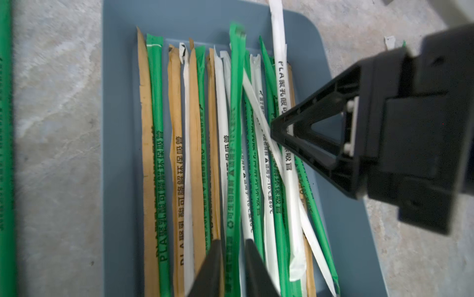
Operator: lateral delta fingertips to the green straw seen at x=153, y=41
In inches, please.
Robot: Left 2.8 inches.
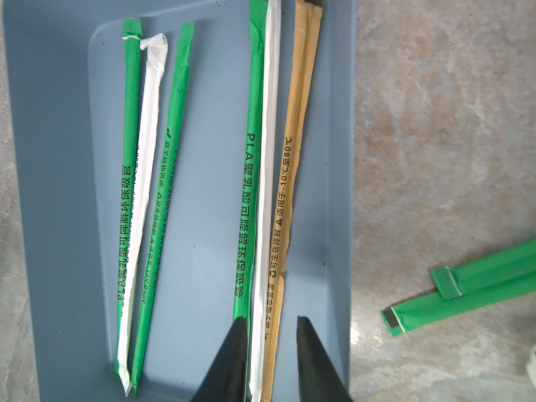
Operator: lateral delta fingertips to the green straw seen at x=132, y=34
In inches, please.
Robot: Left 3.6 inches.
